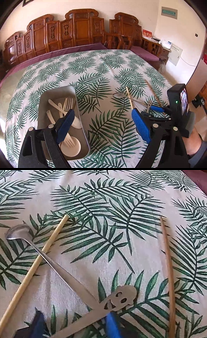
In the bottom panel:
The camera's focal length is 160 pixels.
The camera sees pixel column 156, row 257 at a depth of 174 mm.
The distance of pixel column 165, row 211 from the smiley-face handle @ column 97, row 312 is about 194 mm.
Along the camera's viewing axis, the leaf-print worktop @ column 102, row 185 is 264 mm out.
When pixel column 203, row 202 and the smiley-face handle @ column 97, row 312 are compared by camera distance, the farther is pixel column 203, row 202.
The distance between the lens and pixel column 51, row 215 is 196 mm.
Measured from the camera, the steel spoon @ column 45, row 256 is 152 mm away.
The real-world distance between the steel spoon @ column 45, row 256 and pixel column 203, row 202 is approximately 359 mm.
